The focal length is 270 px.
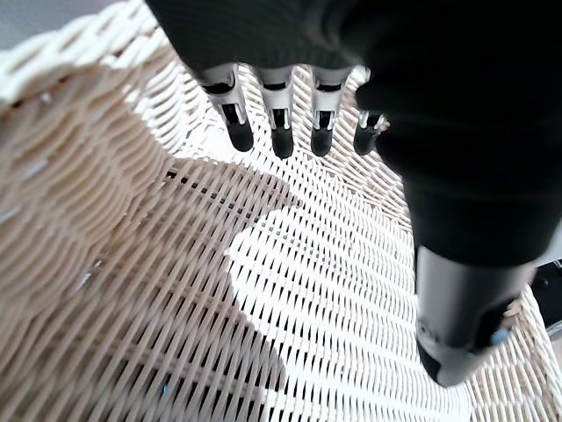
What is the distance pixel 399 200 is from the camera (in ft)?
0.887

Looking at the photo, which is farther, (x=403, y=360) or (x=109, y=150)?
(x=403, y=360)

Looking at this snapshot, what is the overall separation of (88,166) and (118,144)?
2.0cm

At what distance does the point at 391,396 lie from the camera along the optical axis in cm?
19.2

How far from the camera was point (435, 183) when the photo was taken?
0.177 ft

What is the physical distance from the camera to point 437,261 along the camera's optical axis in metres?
0.064

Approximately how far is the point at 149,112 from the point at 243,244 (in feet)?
0.296

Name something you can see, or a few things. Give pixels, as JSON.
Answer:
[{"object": "weave", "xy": [307, 289]}]

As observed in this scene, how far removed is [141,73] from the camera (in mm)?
118

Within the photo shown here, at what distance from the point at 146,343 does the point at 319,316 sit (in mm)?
107

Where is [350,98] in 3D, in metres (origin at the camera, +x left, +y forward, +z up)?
(-0.048, 0.207, 0.096)

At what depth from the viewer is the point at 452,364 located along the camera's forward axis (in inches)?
3.08

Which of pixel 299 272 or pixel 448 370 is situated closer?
pixel 448 370

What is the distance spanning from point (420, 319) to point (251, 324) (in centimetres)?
10.4

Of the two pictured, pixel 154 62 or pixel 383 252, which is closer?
pixel 154 62

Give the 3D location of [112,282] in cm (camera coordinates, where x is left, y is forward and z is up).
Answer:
(8.3, 13.2, -2.7)

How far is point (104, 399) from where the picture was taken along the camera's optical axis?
0.361 ft

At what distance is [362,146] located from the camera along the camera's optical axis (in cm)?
15.9
